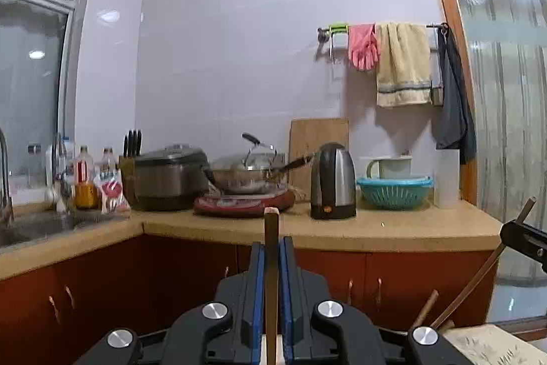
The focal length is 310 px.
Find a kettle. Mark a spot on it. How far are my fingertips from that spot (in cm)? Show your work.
Where the fingertips would meet: pixel (270, 252), depth ≈ 13.1 cm
Kettle: pixel (333, 169), depth ≈ 89.6 cm
Ahead = object depth − fingertip depth = 89.6 − 13.1 = 76.5 cm
Right of the fingertips ≈ 18.8 cm
Down from the fingertips ≈ -4.4 cm
Total distance = √(ahead² + right² + down²) = √(76.5² + 18.8² + (-4.4)²) = 78.9 cm
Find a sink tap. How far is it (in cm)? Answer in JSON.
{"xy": [9, 207], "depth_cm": 81.1}
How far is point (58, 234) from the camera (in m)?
0.71
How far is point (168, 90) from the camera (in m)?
1.58
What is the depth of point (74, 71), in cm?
125.6
